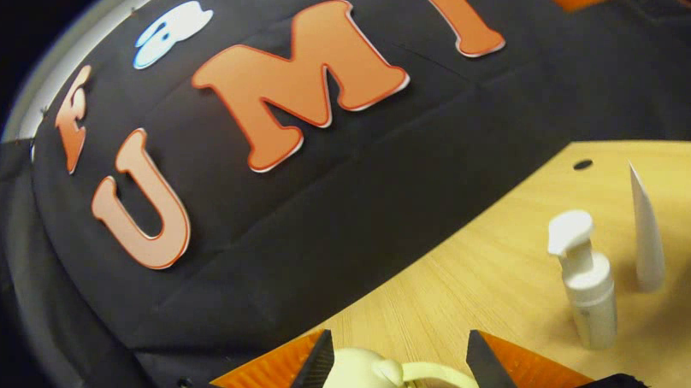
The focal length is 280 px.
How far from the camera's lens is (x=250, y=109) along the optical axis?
527 millimetres

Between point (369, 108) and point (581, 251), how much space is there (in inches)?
19.62

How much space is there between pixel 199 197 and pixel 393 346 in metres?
0.52

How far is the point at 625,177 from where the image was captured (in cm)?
33.0

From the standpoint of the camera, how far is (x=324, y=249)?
607mm

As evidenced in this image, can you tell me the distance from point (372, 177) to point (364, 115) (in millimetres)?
152

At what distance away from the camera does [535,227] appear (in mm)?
424

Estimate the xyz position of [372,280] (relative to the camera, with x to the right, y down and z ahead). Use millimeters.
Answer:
(60, 237, 626)

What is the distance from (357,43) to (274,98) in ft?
0.72

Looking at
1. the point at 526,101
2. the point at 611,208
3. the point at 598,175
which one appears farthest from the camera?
the point at 526,101

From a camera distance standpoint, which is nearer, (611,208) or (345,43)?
(611,208)

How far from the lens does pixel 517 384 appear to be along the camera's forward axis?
0.06 meters

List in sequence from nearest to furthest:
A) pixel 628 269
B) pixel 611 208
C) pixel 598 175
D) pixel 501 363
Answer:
pixel 501 363
pixel 628 269
pixel 611 208
pixel 598 175

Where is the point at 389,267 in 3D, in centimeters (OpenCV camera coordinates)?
(10.2, 19.8, 62.5)

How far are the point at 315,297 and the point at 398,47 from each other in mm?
688

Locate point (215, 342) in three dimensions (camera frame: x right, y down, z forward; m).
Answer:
(-0.398, 0.451, 0.611)

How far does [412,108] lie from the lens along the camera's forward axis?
0.56 meters

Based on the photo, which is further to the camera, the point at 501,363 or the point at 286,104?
the point at 286,104

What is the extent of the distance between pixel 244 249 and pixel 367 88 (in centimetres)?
47.9

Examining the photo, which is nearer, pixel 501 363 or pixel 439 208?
pixel 501 363

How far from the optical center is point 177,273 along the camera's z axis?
1.876 feet

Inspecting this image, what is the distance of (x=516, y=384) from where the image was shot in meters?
0.06

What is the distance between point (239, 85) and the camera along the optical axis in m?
0.51
